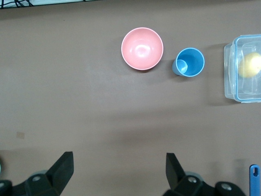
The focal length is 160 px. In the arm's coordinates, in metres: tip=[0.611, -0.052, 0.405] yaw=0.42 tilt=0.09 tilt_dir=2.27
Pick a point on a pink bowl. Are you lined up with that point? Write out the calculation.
Pink bowl: pixel (142, 48)
Spot straight below the gripper: (130, 112)
Offset right in the image ~ 0.045 m
Offset up in the image ~ 0.221 m
Image right, in the arm's axes = (cos(yaw), sin(yaw)) = (cos(0.42), sin(0.42)) = (0.913, 0.408)
Image up, in the arm's axes = (-sin(yaw), cos(yaw)) = (-0.408, 0.913)
Move = offset right * image right + offset up * image up = 0.045 * (0.913, 0.408) + 0.221 * (-0.408, 0.913) = (-0.049, 0.220) m
Goal = tip + move = (0.611, -0.052) + (-0.049, 0.220) = (0.562, 0.168) m
Length of the move = sqrt((-0.049)**2 + 0.220**2) = 0.225 m
Lined up (within 0.02 m)? 0.225 >= 0.02, so no
